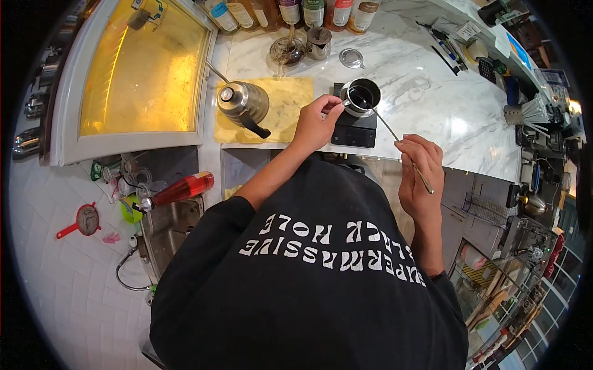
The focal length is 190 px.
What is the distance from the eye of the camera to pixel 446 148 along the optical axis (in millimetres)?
506

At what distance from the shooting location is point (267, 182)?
35.6 centimetres

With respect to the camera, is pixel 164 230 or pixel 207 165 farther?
pixel 164 230

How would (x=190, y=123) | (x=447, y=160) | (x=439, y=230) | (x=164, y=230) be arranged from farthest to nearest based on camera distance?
(x=164, y=230) → (x=447, y=160) → (x=190, y=123) → (x=439, y=230)

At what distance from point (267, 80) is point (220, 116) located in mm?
182

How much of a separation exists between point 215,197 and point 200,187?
78mm

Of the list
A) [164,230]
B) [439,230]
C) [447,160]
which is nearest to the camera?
[439,230]

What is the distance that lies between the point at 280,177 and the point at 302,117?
5.06 inches

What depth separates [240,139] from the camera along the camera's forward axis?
1.792ft

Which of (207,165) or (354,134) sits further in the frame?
(207,165)

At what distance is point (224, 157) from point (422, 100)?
0.691m

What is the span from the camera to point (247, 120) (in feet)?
1.364

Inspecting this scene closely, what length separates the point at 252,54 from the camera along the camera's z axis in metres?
0.475

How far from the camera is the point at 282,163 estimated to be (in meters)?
0.357

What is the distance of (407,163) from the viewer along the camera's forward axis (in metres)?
0.237

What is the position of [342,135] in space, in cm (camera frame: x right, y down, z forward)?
(11.7, -16.1, 51.7)

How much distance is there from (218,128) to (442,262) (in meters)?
0.692

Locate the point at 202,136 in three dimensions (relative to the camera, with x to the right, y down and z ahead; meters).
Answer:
(-0.321, -0.182, 0.545)

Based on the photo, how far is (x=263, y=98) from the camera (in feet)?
1.567

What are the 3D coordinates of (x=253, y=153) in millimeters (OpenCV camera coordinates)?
(-206, -167, 797)

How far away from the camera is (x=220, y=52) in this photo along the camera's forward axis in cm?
47.2

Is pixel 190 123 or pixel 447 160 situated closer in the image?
pixel 190 123

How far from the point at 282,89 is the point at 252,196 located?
344 mm
